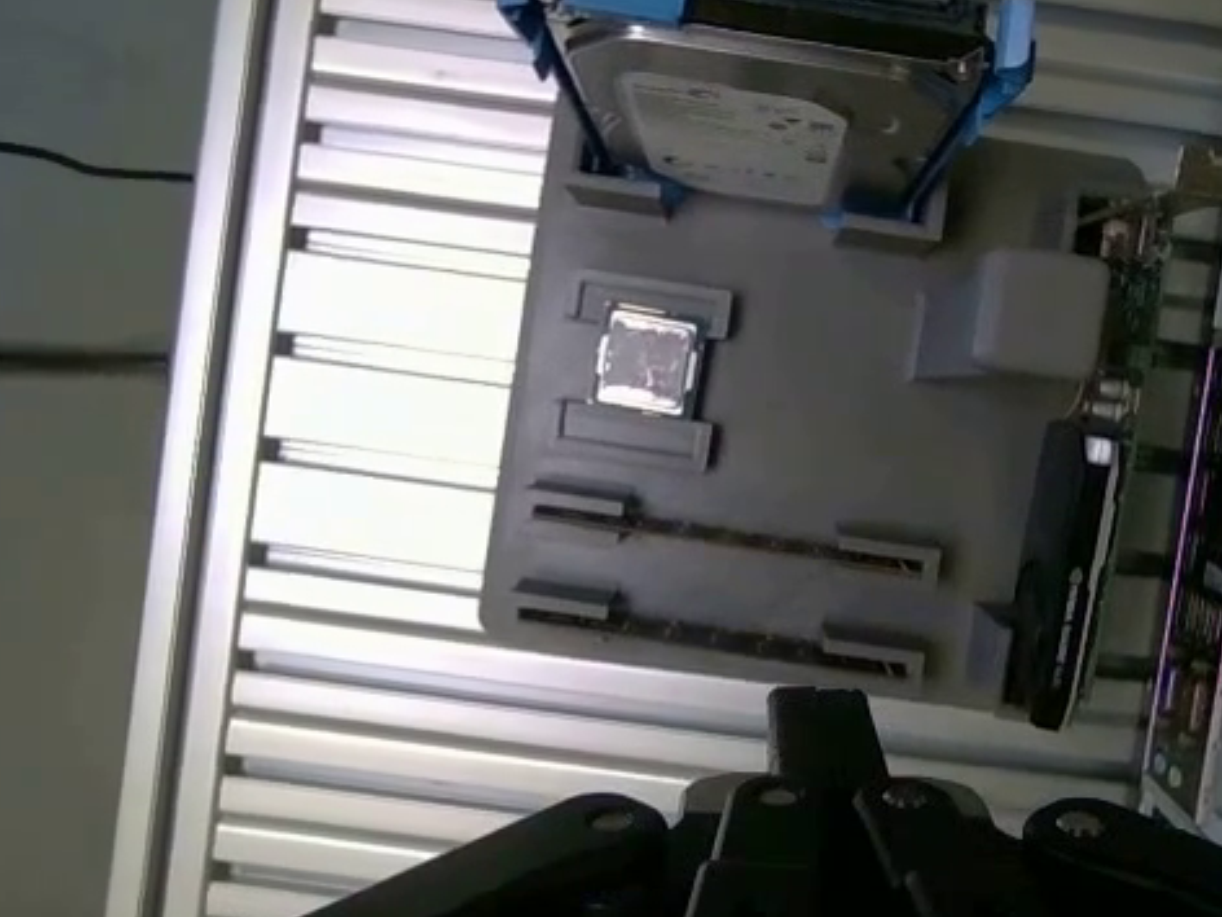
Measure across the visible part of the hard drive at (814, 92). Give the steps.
Actual size ≈ 11.0 cm
Edges: (527, 41), (983, 123)
Size in the image = √((983 - 527)² + (123 - 41)²) = 463 px
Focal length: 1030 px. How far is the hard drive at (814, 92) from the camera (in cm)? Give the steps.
Depth = focal length · actual size / size in the image = 1030 · 11.0 / 463 = 24.5 cm
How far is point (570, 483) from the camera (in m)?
0.364
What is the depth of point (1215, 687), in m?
0.326
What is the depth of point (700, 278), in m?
0.366
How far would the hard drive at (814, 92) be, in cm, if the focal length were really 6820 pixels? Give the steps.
Depth = focal length · actual size / size in the image = 6820 · 11.0 / 463 = 162.0 cm
